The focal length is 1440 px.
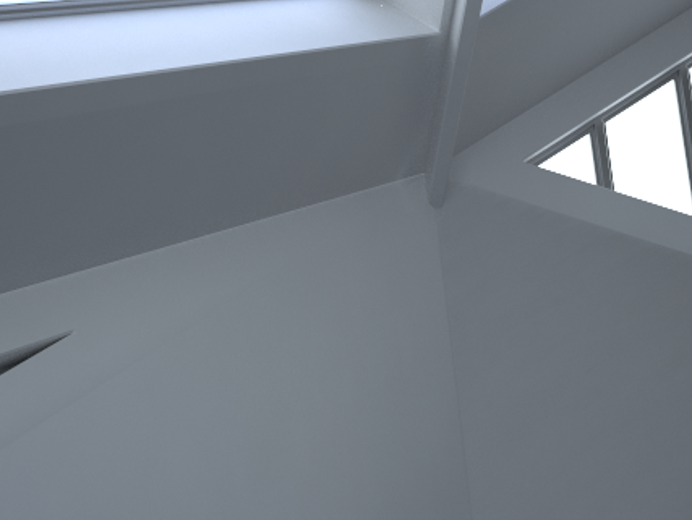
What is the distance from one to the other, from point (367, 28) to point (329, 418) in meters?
4.00

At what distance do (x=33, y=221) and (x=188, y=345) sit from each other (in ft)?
7.10

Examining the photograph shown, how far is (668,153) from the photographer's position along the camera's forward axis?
737 inches

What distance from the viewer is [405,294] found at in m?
16.3

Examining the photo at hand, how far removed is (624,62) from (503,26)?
2.58 meters

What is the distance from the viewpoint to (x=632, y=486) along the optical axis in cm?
1693

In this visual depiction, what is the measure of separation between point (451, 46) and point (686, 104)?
457 cm

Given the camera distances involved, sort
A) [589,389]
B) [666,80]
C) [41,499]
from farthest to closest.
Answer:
[666,80] > [589,389] > [41,499]

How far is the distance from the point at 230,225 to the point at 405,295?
2867mm

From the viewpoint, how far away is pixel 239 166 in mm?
13723

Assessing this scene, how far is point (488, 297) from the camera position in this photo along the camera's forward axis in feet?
56.2

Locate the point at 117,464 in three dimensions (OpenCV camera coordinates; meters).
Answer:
(-1.93, 1.73, 12.12)

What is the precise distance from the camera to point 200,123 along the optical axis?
12.8 meters

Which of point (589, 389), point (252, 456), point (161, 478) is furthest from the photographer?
point (589, 389)

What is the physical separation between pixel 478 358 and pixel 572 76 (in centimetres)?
379

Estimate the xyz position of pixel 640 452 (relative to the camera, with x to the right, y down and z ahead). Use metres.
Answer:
(3.53, 2.31, 17.05)

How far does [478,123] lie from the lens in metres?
17.3

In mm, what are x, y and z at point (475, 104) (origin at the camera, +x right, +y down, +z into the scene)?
(1527, -1824, 16990)

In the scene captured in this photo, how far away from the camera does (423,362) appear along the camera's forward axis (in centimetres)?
1634

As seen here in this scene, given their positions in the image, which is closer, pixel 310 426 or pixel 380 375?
pixel 310 426

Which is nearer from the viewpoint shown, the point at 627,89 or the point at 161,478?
the point at 161,478

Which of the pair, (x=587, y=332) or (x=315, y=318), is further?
(x=587, y=332)

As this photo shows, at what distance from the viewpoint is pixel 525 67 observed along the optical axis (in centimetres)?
1712
